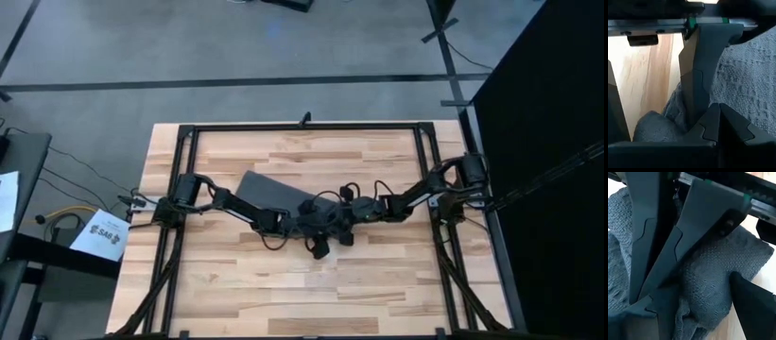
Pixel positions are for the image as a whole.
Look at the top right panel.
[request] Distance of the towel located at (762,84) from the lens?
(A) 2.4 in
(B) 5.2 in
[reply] (B) 5.2 in
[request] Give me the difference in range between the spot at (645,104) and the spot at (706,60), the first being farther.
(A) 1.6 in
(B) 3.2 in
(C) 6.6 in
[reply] (A) 1.6 in
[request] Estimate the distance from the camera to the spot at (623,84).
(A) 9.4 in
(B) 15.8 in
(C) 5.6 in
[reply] (C) 5.6 in
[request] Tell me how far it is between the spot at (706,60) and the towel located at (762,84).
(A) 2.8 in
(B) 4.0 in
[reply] (A) 2.8 in
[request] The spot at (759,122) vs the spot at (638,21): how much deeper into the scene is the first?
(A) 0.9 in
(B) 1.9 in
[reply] (A) 0.9 in
